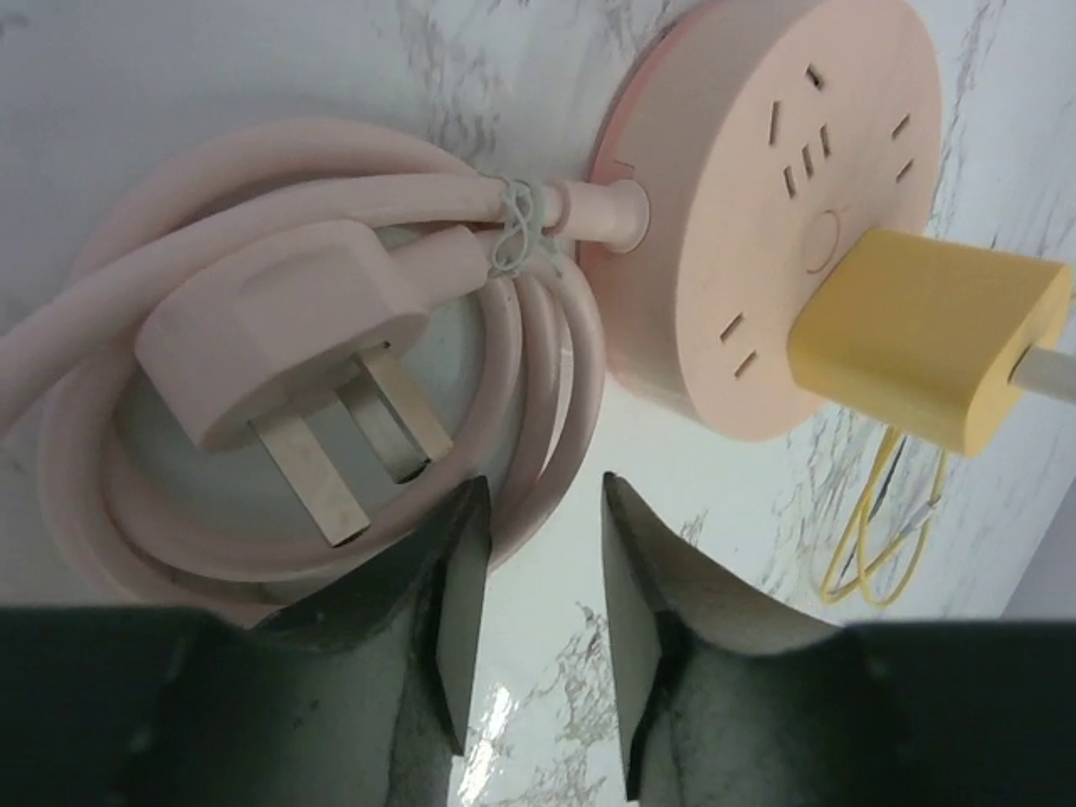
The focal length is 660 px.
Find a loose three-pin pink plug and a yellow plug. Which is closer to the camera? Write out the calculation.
Loose three-pin pink plug: at (278, 335), depth ≈ 8.0 cm
Yellow plug: at (923, 335), depth ≈ 12.8 cm
Compare the depths: 8.0 < 12.8
Answer: loose three-pin pink plug
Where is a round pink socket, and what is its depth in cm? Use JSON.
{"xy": [791, 217], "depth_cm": 13.5}
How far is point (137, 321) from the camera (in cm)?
8.3
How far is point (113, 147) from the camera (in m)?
0.086
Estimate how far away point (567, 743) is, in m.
0.224
